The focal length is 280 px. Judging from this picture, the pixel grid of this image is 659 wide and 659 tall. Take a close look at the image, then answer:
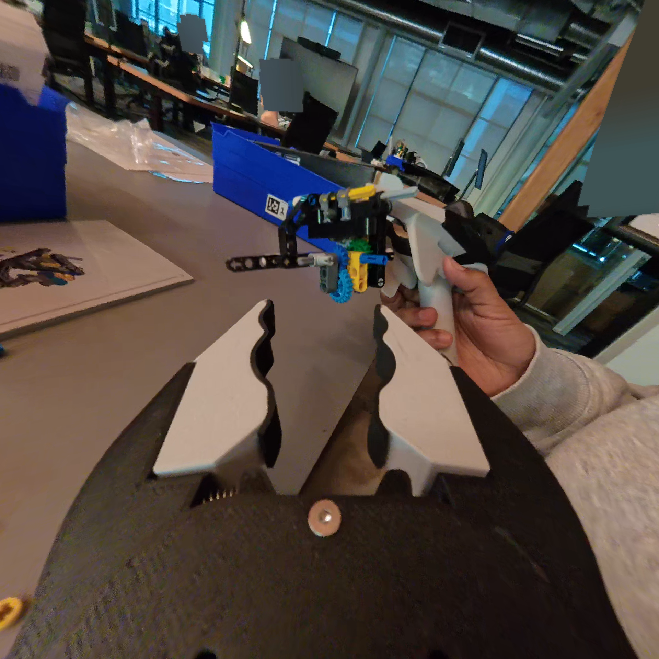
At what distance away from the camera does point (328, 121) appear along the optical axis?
2271 mm

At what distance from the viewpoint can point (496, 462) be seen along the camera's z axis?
0.063m

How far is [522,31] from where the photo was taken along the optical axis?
364.0cm

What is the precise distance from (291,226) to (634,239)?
0.639 m

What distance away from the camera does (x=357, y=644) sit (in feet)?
0.123

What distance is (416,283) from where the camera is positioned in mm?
249

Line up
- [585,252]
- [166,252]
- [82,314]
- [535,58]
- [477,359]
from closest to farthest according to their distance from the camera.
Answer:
1. [82,314]
2. [477,359]
3. [166,252]
4. [585,252]
5. [535,58]

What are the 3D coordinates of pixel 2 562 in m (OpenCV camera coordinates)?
(-0.118, 0.084, 0.100)

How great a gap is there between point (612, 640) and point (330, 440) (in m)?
0.161

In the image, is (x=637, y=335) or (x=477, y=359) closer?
(x=477, y=359)

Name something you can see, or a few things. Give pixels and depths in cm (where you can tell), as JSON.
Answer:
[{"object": "blue bin", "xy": [264, 178], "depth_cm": 44.8}, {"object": "partly built lego model", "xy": [331, 242]}, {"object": "square black code marker", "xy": [276, 207], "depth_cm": 46.7}, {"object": "grey bench", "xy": [107, 357], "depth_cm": 17.7}, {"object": "open instruction booklet", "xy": [78, 270], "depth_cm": 22.1}]

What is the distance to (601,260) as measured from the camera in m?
3.606

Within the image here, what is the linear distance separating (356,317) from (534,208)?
2701 millimetres

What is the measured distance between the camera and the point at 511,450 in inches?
2.60

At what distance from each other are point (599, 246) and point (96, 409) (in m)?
5.249

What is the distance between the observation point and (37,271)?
0.675 feet

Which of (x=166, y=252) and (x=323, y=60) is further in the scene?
(x=323, y=60)

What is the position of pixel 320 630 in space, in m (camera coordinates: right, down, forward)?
(-0.001, 0.042, 0.038)
